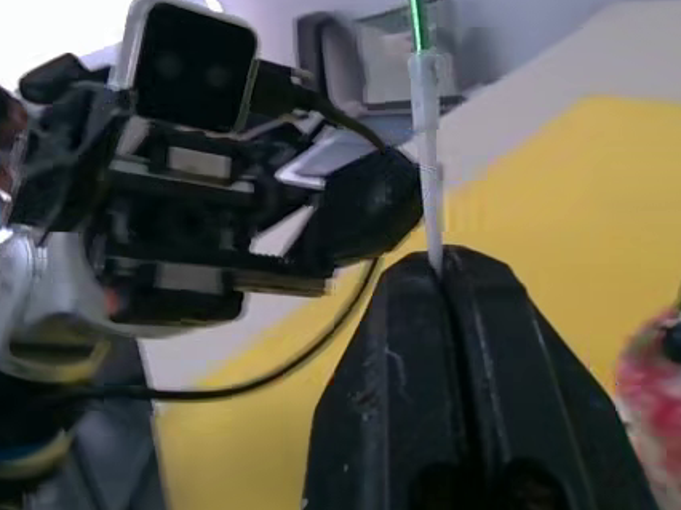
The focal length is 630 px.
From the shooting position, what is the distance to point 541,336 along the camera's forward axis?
71 millimetres

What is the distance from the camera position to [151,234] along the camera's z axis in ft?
0.637

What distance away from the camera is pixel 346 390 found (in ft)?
0.222

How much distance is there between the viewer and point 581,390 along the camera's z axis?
0.219 ft

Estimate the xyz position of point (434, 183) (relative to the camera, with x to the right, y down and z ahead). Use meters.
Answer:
(0.014, -0.011, 0.094)

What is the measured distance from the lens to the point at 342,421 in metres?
0.064

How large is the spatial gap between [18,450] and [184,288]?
0.185 metres

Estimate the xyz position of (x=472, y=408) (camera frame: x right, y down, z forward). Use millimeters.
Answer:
(13, 15, 64)

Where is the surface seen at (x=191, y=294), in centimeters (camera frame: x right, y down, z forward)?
(-4.6, 1.2, 19.9)

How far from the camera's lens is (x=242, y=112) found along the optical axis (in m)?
0.213

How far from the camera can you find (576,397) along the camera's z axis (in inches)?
2.57

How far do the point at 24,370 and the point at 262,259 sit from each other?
6.14 inches

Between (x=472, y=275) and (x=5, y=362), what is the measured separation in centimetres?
27.7

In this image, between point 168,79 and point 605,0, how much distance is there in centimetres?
88.1

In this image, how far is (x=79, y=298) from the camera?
224 millimetres

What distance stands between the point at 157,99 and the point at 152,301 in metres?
0.065

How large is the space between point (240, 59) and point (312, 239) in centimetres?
6.6

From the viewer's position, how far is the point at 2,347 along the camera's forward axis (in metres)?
0.291
